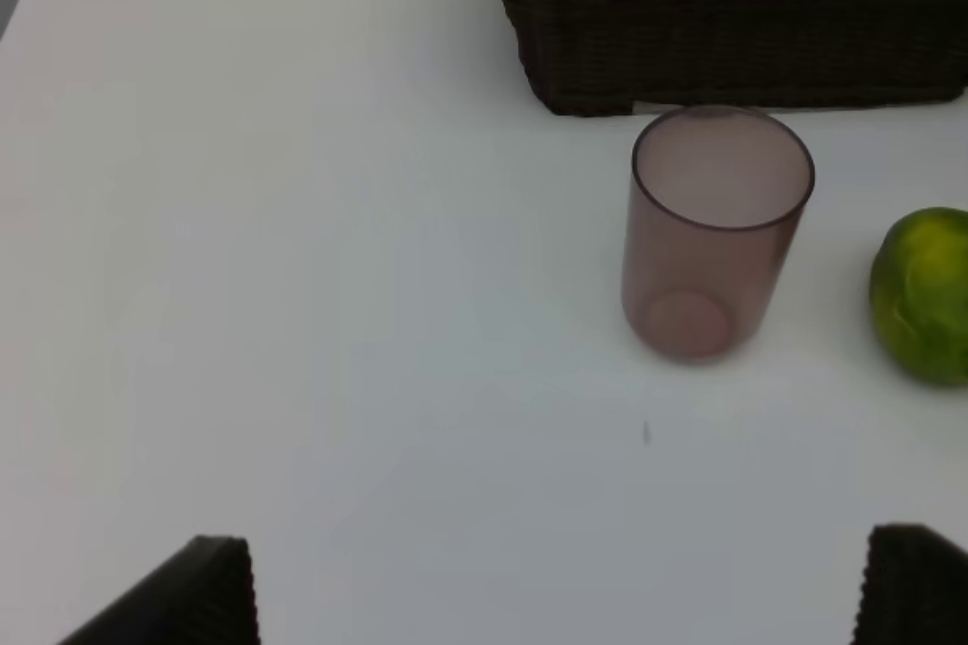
When the wrist drifts right in the image from above the mauve cup, is it going away from or toward the green fruit seen at (x=954, y=287)? toward
To drag the mauve cup toward the middle of the image, which side of it do you hold, right or left? left
